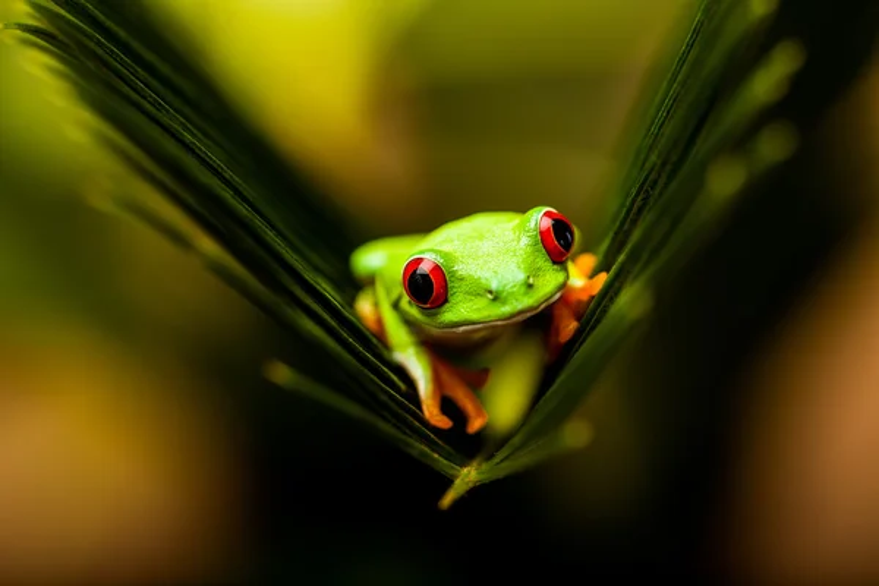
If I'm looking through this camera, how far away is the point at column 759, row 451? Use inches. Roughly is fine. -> 8 in.
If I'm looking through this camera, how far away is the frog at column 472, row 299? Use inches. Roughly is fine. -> 6 in.
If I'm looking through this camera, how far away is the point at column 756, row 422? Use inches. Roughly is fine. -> 8 in.
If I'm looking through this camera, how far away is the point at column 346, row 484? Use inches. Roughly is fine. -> 8 in.
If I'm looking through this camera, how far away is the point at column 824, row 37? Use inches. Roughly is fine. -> 7 in.
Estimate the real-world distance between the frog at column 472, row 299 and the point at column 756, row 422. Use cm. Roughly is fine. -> approx 7 cm
